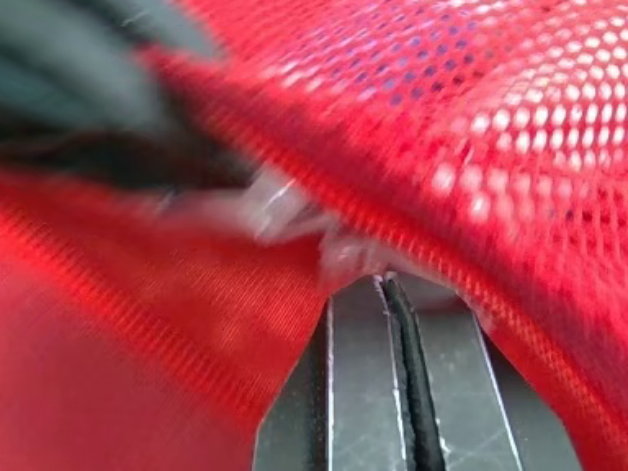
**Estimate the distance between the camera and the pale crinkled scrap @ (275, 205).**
About 10.5 centimeters from the camera.

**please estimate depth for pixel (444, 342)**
Close to 7.1 centimeters.

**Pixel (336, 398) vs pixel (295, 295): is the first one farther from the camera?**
Nope.

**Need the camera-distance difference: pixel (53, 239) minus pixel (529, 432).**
Around 4.9 centimeters, I think.

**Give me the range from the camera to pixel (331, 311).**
Depth: 7.6 centimeters.

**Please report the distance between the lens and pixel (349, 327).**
Its depth is about 7.4 centimeters.

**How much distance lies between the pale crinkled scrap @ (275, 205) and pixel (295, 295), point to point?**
About 1.5 centimeters apart.

